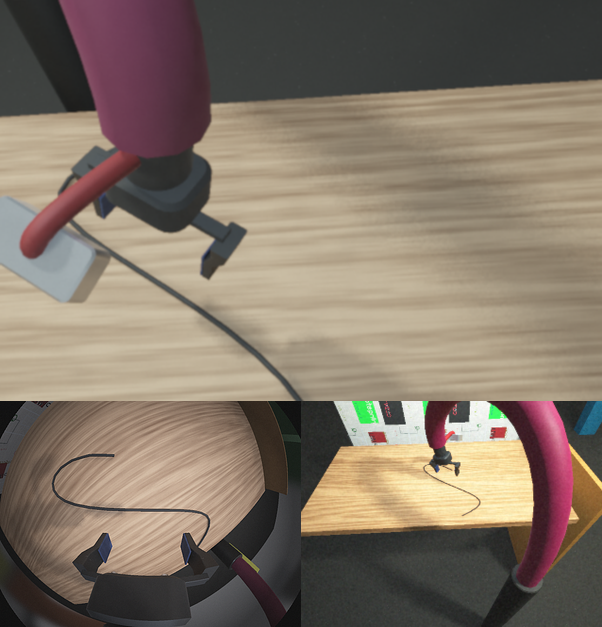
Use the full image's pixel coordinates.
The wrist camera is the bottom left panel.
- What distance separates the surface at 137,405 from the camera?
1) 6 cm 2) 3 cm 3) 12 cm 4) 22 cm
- 3) 12 cm
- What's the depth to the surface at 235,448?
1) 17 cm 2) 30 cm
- 1) 17 cm
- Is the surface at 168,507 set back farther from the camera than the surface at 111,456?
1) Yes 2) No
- 1) Yes
